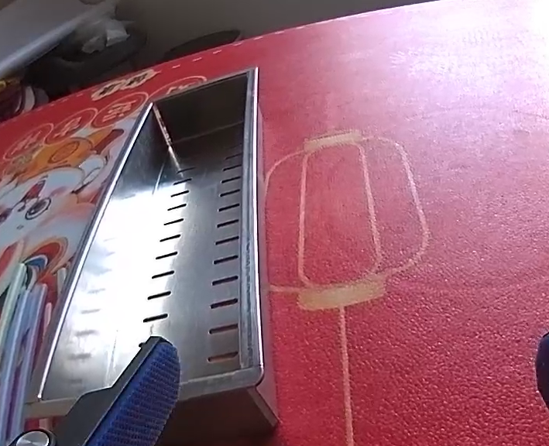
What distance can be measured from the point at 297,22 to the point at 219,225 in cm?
111.0

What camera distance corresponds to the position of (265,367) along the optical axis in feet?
0.51

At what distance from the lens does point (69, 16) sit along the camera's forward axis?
1.17m

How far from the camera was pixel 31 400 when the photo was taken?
15.5cm

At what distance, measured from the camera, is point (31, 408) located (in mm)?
152

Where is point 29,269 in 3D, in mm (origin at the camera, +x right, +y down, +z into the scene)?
(-175, 33, 308)

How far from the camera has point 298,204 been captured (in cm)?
27.3

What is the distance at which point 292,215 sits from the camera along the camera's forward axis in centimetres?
26.7

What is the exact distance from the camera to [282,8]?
1.22m

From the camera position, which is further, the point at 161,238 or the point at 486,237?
the point at 161,238

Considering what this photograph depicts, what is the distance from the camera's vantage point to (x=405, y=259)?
0.21 meters

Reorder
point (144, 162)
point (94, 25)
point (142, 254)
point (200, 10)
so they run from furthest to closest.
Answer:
point (200, 10) → point (94, 25) → point (144, 162) → point (142, 254)

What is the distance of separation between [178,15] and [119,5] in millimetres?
186

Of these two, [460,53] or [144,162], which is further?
[460,53]

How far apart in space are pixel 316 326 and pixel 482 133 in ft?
0.55

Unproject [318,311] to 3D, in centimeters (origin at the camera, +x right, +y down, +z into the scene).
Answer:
(1.9, 3.9, 20.6)

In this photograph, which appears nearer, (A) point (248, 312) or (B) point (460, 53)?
(A) point (248, 312)

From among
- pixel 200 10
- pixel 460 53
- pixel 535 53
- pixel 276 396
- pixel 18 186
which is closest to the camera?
pixel 276 396

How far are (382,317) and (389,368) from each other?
26 mm

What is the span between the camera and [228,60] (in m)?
0.54

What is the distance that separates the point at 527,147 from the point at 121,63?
111.4 cm

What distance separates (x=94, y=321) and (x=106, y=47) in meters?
1.03

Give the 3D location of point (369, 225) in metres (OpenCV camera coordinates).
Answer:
(0.048, 0.001, 0.240)
